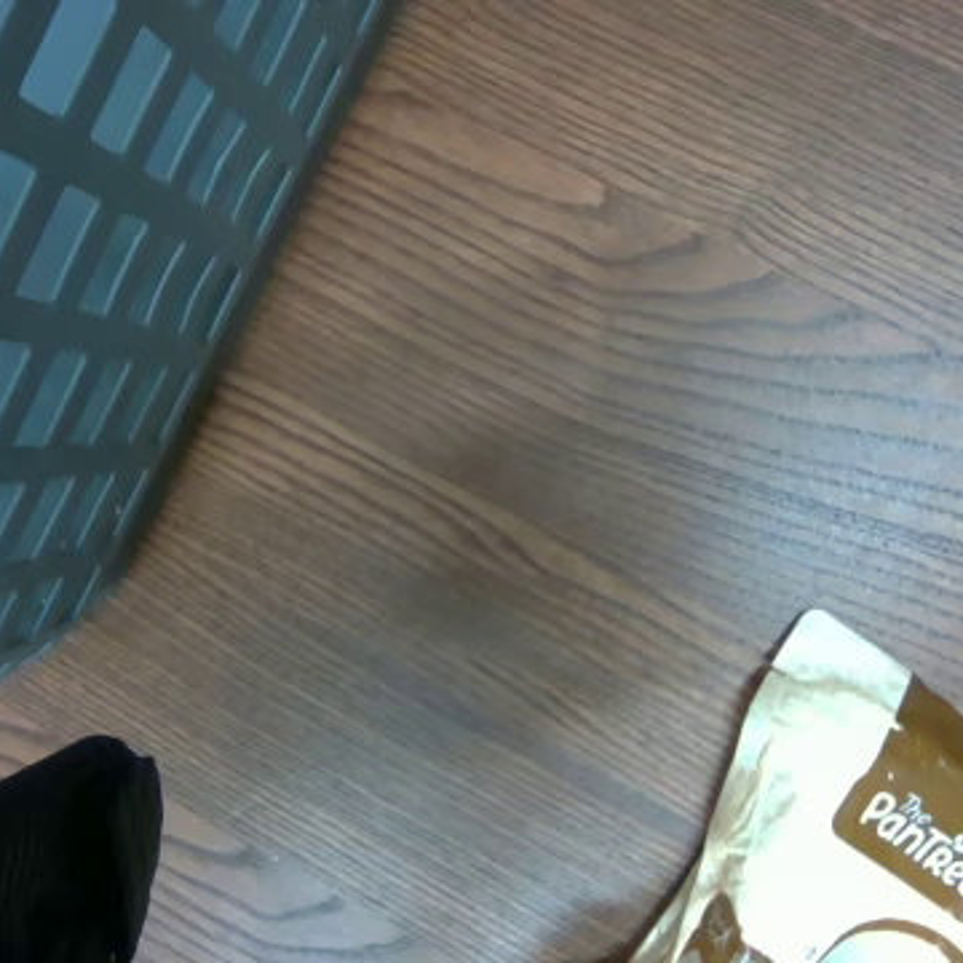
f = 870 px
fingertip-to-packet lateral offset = 9.7 cm right
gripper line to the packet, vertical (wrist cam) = 17.9 cm down
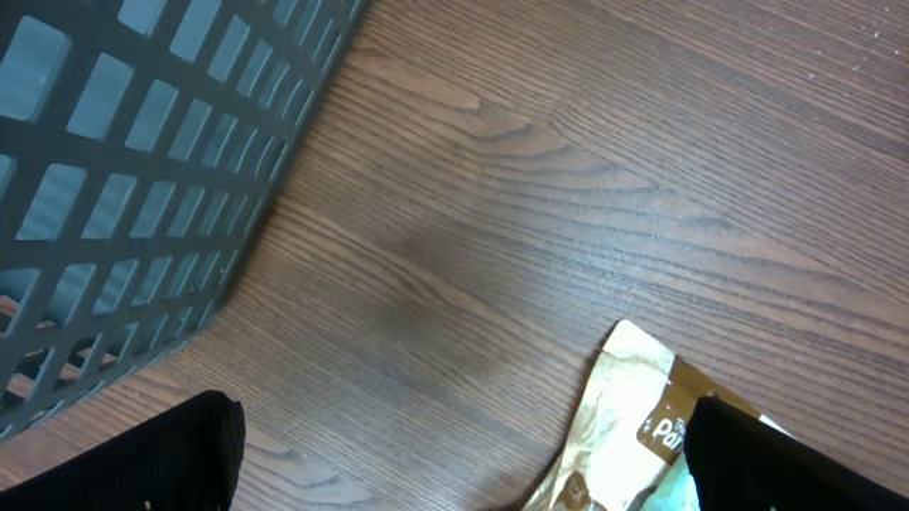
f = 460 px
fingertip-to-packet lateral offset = 10.6 cm right
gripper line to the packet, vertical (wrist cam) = 17.4 cm down
